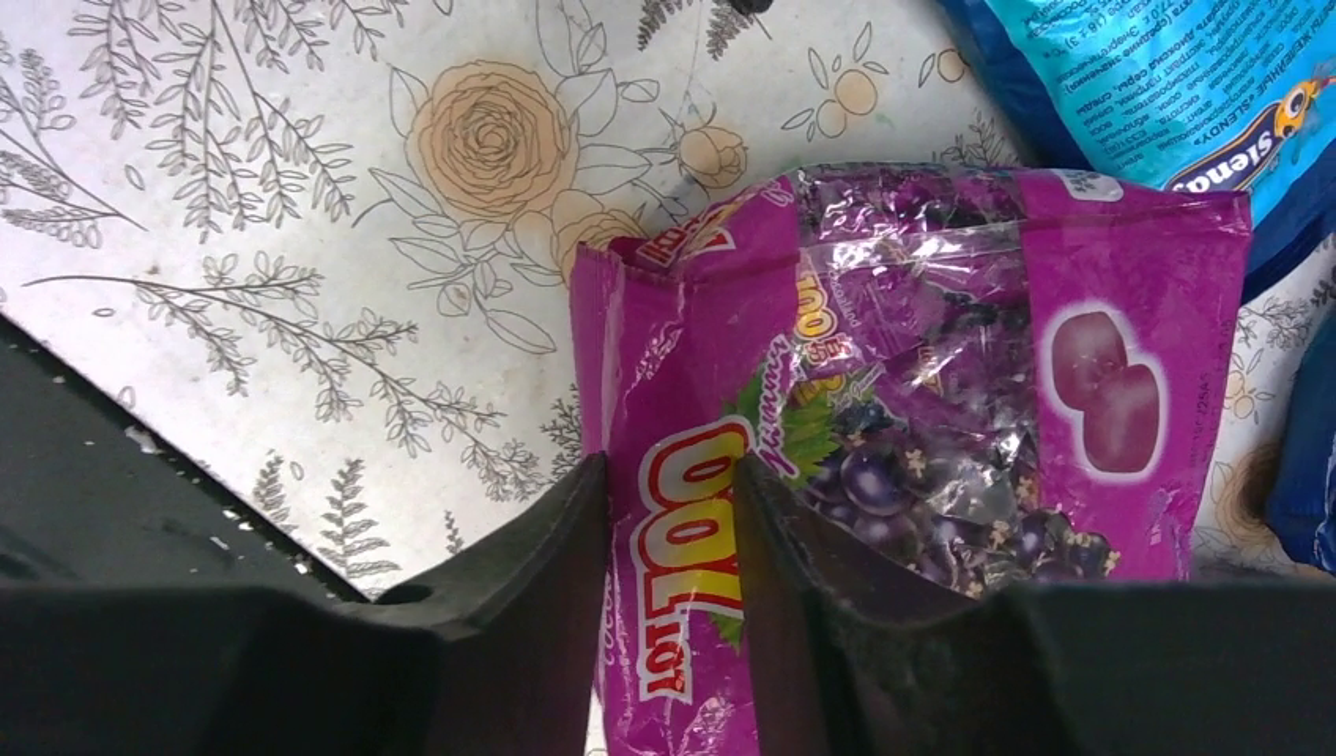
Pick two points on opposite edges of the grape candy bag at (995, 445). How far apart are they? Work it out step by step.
Actual span: about 12.8 cm
Edge pixels: (612, 473), (1215, 429)
Span in pixels = sqrt((1215 - 612)^2 + (473 - 429)^2) = 605 px
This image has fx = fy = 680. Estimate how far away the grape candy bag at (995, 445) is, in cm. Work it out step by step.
Depth = focal length * actual span / span in pixels = 680 * 12.8 / 605 = 14.4 cm
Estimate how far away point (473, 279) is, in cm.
17.8
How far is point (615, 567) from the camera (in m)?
0.136
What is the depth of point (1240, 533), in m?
0.245
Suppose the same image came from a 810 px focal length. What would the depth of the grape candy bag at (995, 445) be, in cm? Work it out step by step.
Depth = focal length * actual span / span in pixels = 810 * 12.8 / 605 = 17.1 cm
